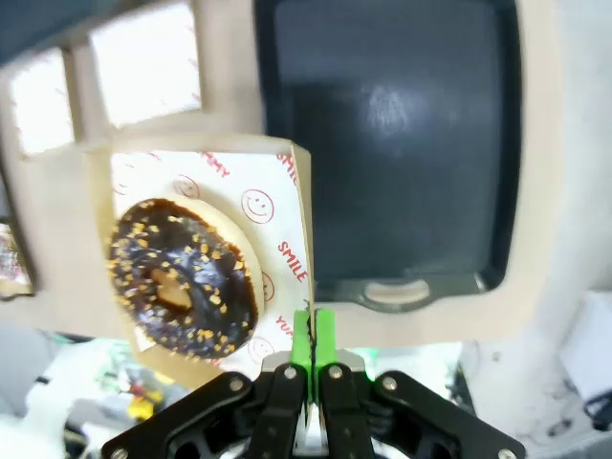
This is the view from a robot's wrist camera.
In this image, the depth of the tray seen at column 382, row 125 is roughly 14.1 in.
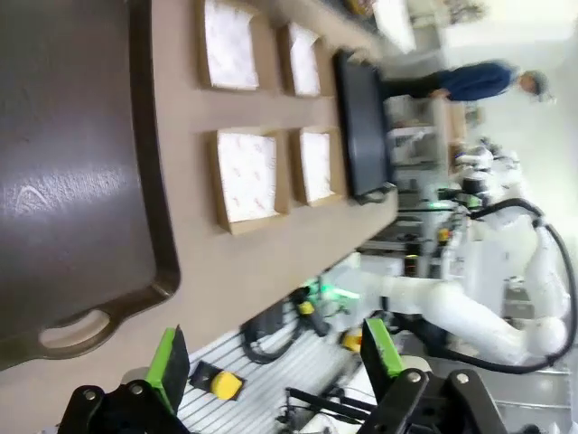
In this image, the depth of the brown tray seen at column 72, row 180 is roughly 11.3 in.
